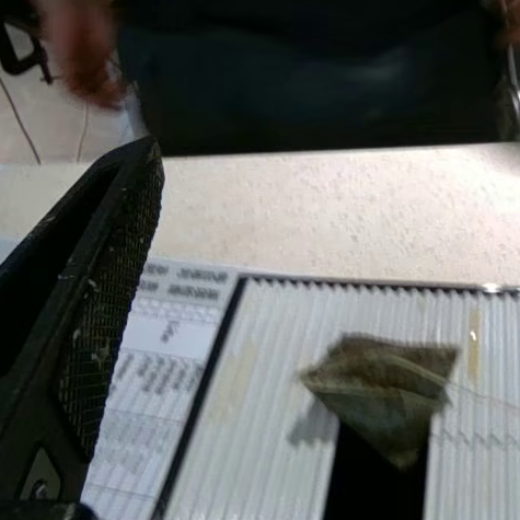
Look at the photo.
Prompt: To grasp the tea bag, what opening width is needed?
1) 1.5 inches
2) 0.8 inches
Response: 1

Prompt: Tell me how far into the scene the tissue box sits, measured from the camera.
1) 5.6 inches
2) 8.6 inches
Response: 2

